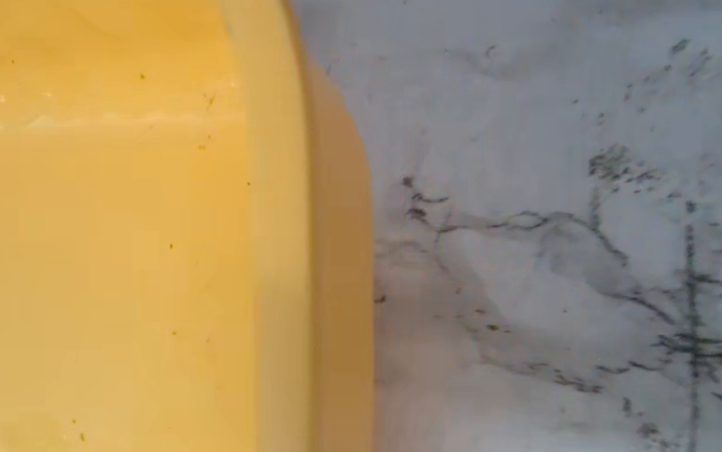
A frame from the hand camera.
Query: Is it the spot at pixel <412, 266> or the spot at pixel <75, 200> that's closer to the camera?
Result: the spot at pixel <75, 200>
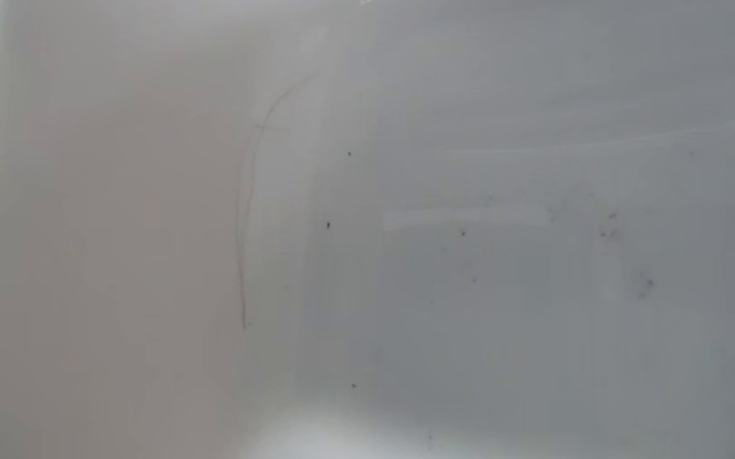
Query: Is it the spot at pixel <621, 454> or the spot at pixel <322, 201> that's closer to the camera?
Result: the spot at pixel <621, 454>
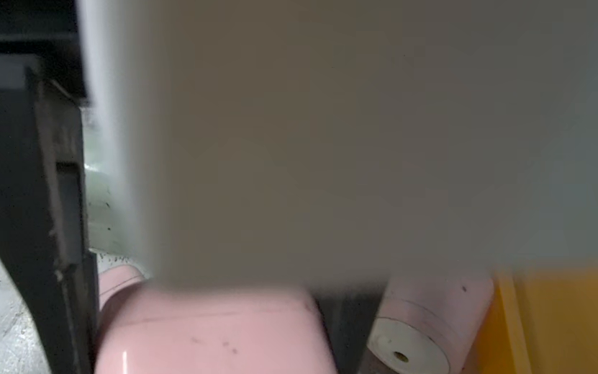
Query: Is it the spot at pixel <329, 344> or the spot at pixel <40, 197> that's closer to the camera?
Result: the spot at pixel <40, 197>
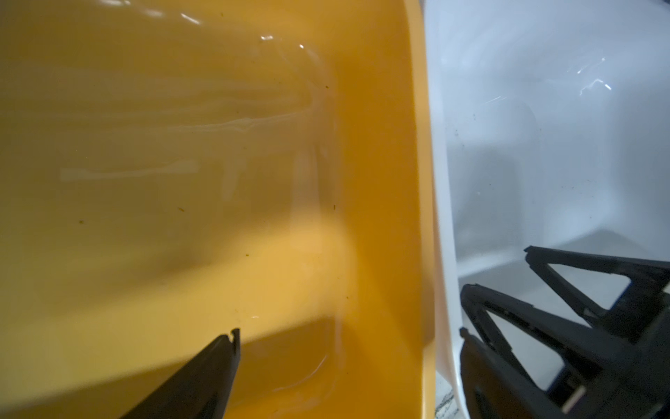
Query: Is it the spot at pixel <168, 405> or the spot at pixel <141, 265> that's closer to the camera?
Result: the spot at pixel <168, 405>
